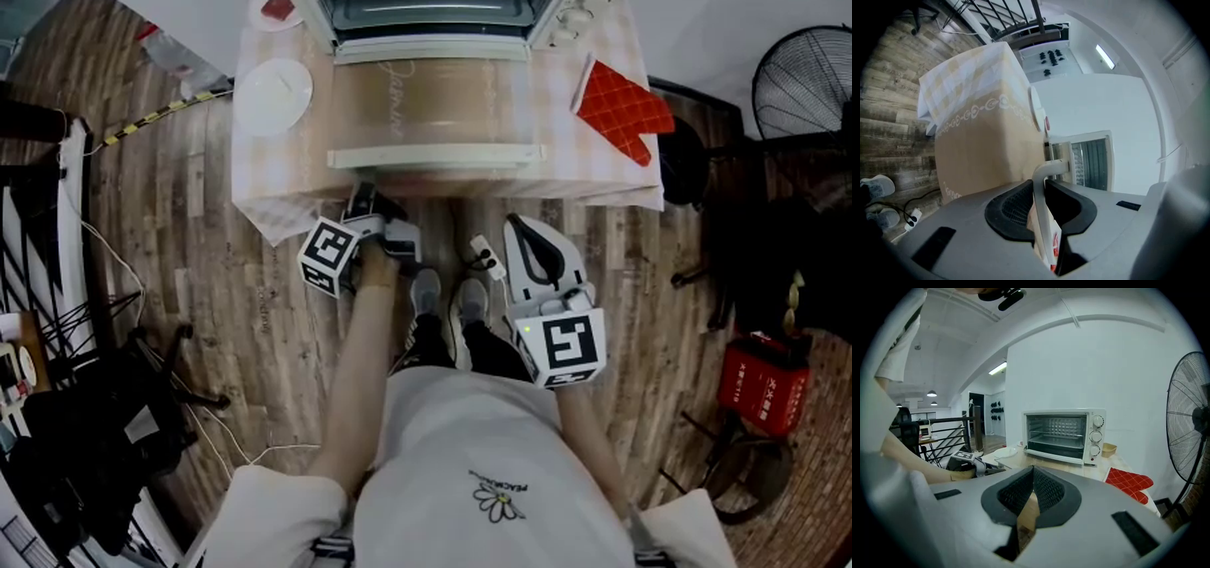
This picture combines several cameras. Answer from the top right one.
* **the handle at (1047, 169) observed depth:** 10 centimeters
* **depth to the surface at (1068, 118):** 63 centimeters
* **the surface at (1014, 105) observed depth:** 11 centimeters
* **3D distance between the handle at (1047, 169) and the surface at (1070, 115):** 63 centimeters
* **the surface at (1063, 133) depth from viewpoint:** 63 centimeters
* **less depth (the surface at (1097, 115) vs the surface at (988, 102)):** The surface at (988, 102)
* **sensor-to-surface at (1070, 115) distance:** 63 centimeters
* **camera-to-surface at (1033, 143) distance:** 18 centimeters
